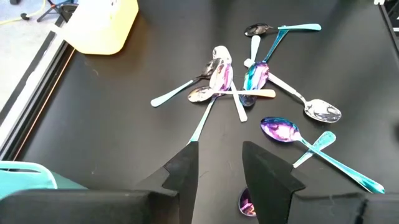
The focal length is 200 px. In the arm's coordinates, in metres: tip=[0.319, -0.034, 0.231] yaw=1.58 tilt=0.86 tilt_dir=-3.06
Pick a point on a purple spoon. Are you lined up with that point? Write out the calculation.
Purple spoon: pixel (245, 202)
Spot straight below the gripper: (220, 199)
Offset right in the picture ≈ 0.038 m
Offset up in the picture ≈ -0.006 m
Picture right, in the arm's axes = (cos(yaw), sin(yaw)) = (cos(1.58), sin(1.58)) = (-0.009, 1.000)
Picture up, in the arm's axes = (-sin(yaw), cos(yaw)) = (-1.000, -0.009)
Move = offset right * picture right + offset up * picture up = 0.038 * (-0.009, 1.000) + (-0.006) * (-1.000, -0.009) = (0.006, 0.038) m
New position = tip + move = (0.319, -0.034) + (0.006, 0.038) = (0.325, 0.004) m
Length of the move = sqrt(0.006^2 + 0.038^2) = 0.038 m
Lined up (within 0.02 m)? 0.038 >= 0.02, so no
